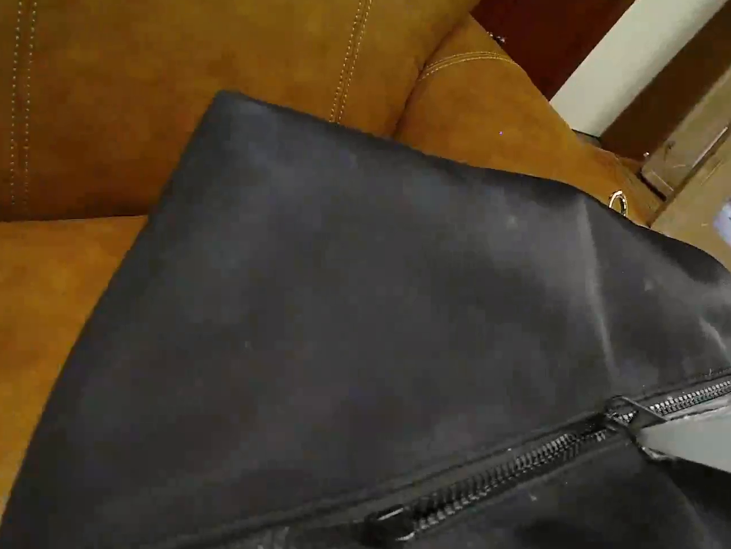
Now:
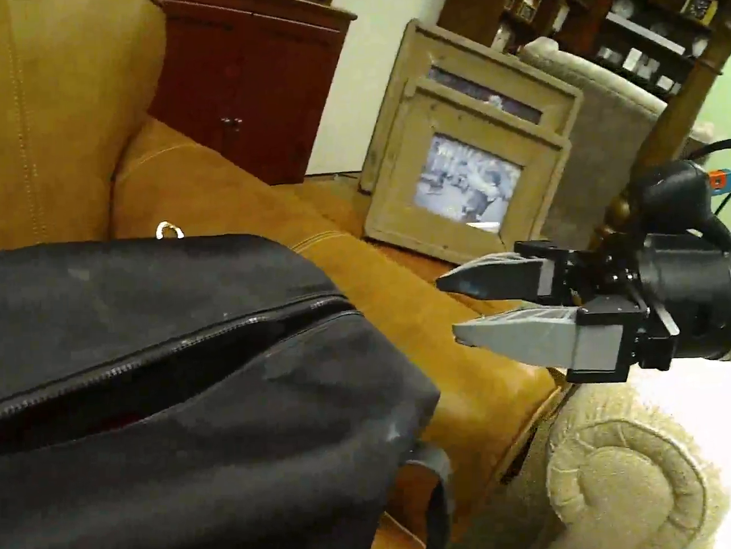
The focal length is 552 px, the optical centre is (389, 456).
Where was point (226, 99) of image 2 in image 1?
[499, 13]
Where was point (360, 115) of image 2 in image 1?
[603, 76]
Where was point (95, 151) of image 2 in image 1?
[424, 29]
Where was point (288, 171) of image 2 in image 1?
hidden
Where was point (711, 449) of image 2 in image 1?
out of view
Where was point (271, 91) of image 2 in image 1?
[543, 22]
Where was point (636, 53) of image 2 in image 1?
out of view
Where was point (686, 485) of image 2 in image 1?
out of view
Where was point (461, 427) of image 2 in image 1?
hidden
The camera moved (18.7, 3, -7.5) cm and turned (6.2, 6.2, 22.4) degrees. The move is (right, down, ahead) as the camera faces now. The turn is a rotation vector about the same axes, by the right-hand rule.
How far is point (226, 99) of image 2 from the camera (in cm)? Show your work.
In image 1: (499, 13)
Lens distortion: too large to triangulate
Depth ≈ 156.4 cm
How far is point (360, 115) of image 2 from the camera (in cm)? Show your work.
In image 1: (603, 76)
Lens distortion: too large to triangulate
Depth ≈ 280.0 cm
